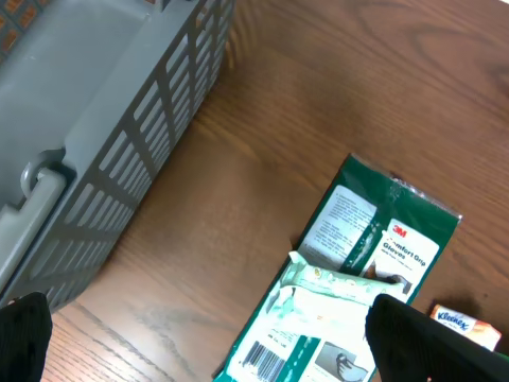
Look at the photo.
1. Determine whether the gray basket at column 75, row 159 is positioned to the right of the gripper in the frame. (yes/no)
no
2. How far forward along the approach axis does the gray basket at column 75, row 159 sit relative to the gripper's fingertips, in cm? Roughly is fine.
6 centimeters
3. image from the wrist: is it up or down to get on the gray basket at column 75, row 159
up
